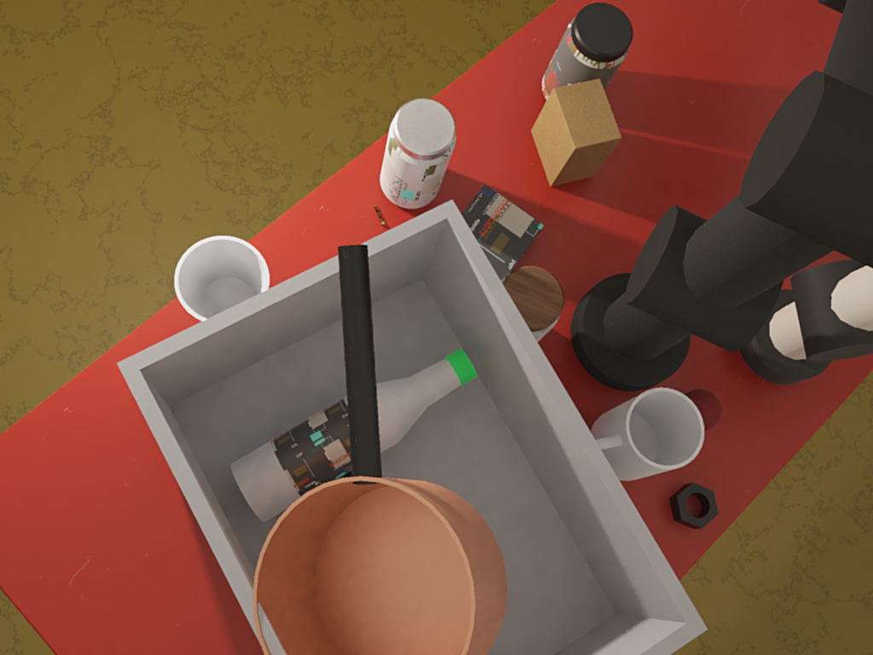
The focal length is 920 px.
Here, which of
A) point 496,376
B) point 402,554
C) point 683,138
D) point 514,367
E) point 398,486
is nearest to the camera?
point 398,486

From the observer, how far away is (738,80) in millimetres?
1050

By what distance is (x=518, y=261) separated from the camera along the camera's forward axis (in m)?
0.93

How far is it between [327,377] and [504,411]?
0.571ft

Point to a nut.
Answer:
[704, 501]

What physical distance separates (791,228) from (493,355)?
335 millimetres

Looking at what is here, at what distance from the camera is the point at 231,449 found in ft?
2.83

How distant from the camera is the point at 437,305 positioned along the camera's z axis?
36.50 inches

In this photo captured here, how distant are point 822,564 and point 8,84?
1.78 meters

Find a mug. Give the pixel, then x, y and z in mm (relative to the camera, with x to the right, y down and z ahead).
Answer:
(652,432), at (217, 106, 924)

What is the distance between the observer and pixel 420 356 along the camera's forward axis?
912mm

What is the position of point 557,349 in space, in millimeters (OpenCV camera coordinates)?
(123, 22, 937)

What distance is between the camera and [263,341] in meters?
0.83

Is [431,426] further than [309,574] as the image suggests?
Yes

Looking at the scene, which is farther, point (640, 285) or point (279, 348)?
point (279, 348)

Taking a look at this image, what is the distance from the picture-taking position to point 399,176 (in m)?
0.88

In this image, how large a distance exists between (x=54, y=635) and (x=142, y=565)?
0.09 m

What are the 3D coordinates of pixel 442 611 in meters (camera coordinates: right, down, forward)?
(0.004, 0.221, 0.719)

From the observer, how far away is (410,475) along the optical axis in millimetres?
880
